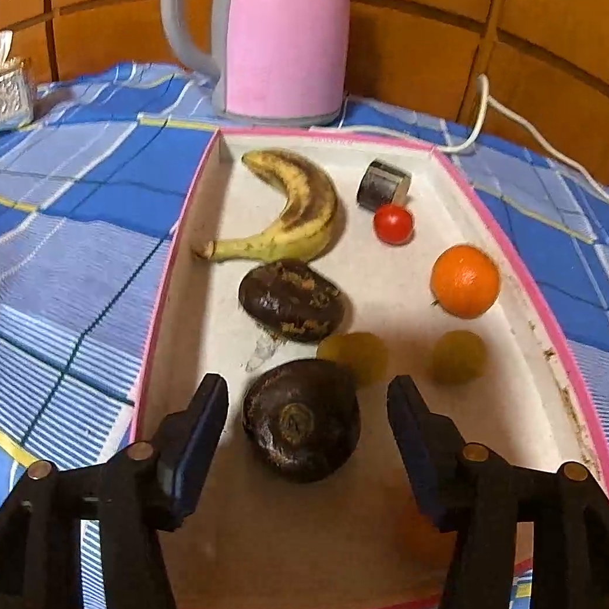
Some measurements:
**Question:** the tomato how wide
Answer in a sentence.
**Answer:** The real-world width of the tomato is close to 2.6 cm.

**Question:** Estimate, in the real 3D scene, the distance from the tomato at (392, 223) to the spotted banana at (291, 210). Answer in a sentence.
**Answer:** The tomato and the spotted banana sit about 6.1 cm from each other.

**Question:** Please estimate how far the pink-edged box at (508, 308) lies from the pink kettle at (286, 15). Answer in a sentence.
**Answer:** Taking depth into account, the pink-edged box and the pink kettle are 29.5 cm apart.

**Question:** I'm trying to tell which is farther from the camera, the dark fruit or the pink-edged box. Answer in a sentence.
**Answer:** Comparing how far the dark fruit and the pink-edged box are from the camera, the farther is the pink-edged box.

